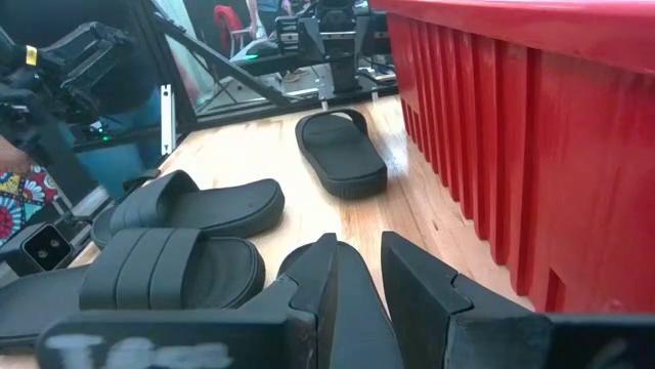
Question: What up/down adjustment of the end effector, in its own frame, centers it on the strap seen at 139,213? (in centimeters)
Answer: Down by 9.4 centimeters

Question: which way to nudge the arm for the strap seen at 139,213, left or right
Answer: Left

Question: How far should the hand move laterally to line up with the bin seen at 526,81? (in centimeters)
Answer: Right by 8.0 centimeters

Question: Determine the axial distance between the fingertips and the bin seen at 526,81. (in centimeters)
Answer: Approximately 6.3 centimeters

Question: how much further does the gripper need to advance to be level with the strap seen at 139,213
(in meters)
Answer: Approximately 0.221 meters

